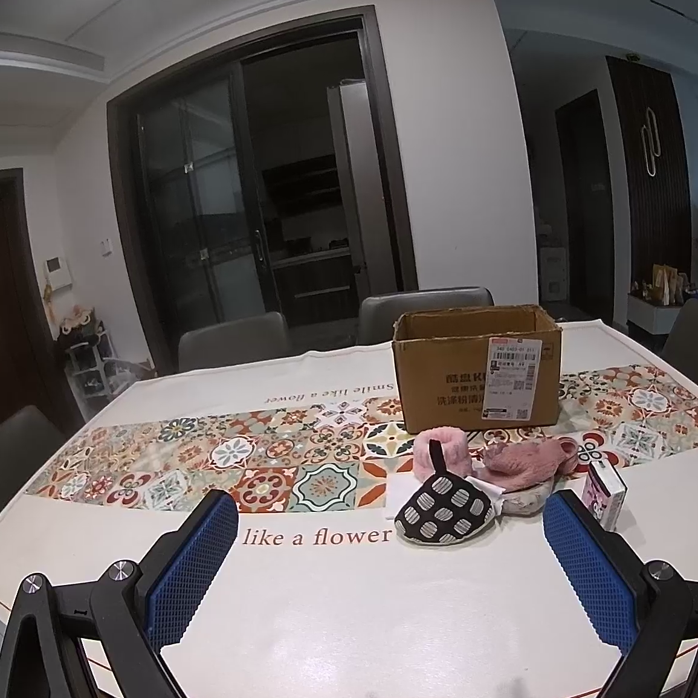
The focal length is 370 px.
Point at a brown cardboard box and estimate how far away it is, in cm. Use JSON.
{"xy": [443, 367], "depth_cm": 50.1}
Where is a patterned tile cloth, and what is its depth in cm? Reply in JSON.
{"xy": [332, 454], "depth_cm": 54.5}
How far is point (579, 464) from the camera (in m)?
0.436
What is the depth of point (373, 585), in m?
0.329
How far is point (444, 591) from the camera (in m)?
0.311
